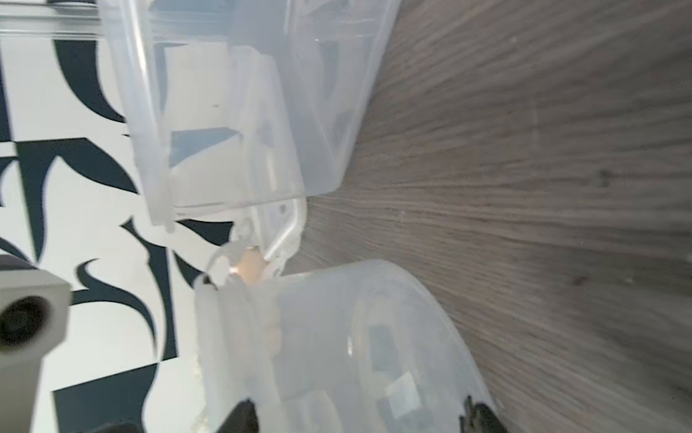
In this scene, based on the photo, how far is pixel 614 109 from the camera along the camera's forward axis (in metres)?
0.08

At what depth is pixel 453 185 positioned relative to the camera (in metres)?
0.14

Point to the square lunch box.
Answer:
(251, 5)

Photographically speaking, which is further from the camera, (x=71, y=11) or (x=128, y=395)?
(x=128, y=395)

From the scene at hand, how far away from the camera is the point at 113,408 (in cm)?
65.3

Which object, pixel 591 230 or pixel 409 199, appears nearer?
pixel 591 230

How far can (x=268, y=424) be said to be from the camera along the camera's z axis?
0.441ft

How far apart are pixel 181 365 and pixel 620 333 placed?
2.294 feet

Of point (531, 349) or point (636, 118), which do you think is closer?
point (636, 118)

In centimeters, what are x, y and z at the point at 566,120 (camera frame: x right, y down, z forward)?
(5.4, -2.2, 9.5)

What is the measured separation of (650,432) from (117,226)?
686 millimetres

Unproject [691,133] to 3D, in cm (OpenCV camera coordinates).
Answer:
(6.4, -1.4, 7.1)

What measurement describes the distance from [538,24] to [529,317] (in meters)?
0.07

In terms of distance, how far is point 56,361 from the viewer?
0.63 m

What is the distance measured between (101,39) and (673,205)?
72.9cm

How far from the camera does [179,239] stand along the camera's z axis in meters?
0.68

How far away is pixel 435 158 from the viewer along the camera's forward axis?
0.15 m

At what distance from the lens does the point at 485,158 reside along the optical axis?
125 millimetres
